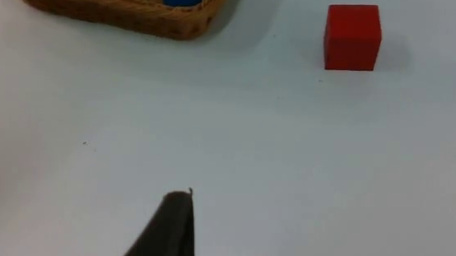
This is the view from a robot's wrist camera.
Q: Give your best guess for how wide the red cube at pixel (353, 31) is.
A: 5.4 cm
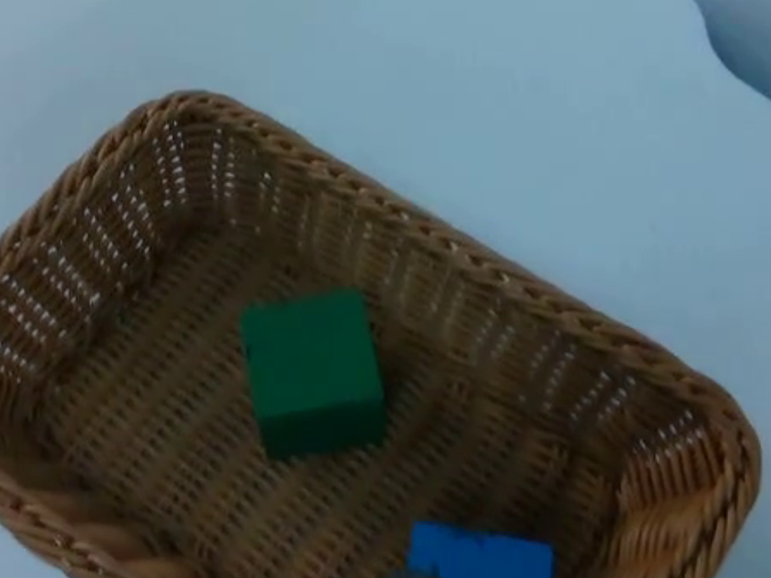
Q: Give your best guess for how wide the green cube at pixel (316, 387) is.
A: 4.9 cm
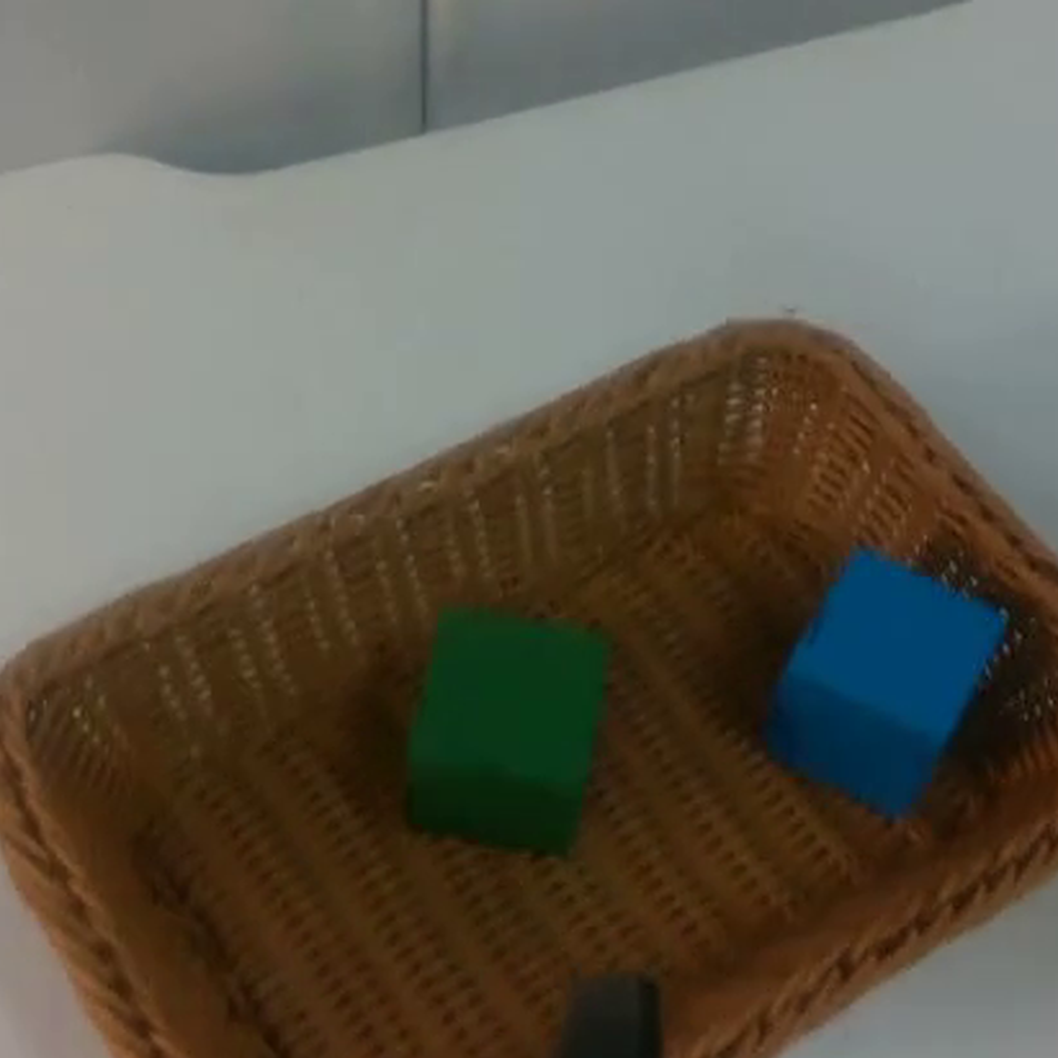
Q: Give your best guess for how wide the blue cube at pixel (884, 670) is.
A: 4.8 cm
